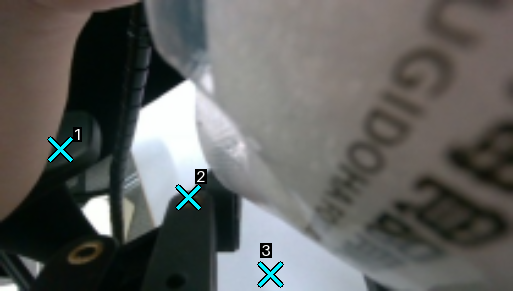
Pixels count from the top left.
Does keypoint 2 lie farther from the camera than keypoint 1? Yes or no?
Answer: No.
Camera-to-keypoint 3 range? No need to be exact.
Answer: 203 mm.
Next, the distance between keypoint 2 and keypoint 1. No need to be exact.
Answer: 213 mm.
